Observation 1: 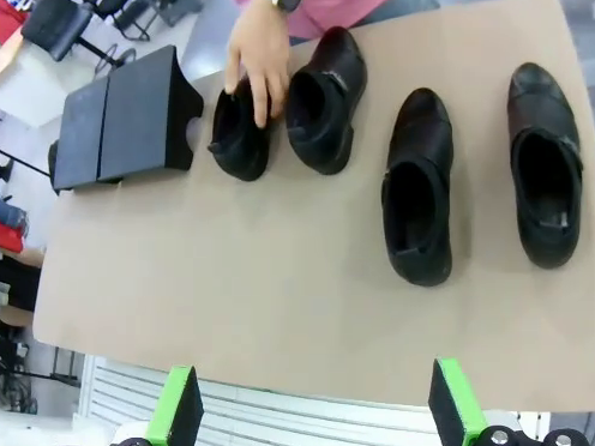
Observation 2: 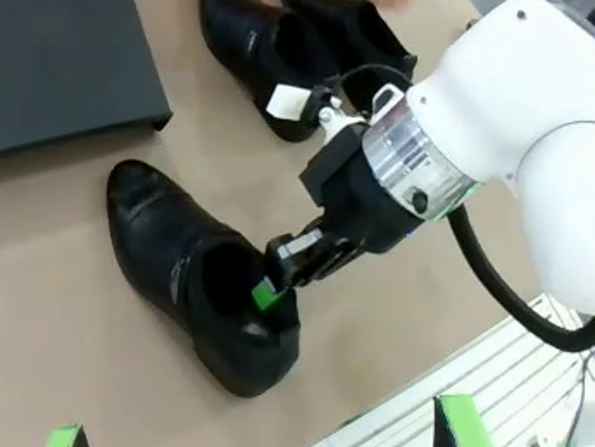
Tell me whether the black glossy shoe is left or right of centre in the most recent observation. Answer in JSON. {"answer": "left"}
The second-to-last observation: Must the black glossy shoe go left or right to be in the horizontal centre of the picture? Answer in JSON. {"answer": "left"}
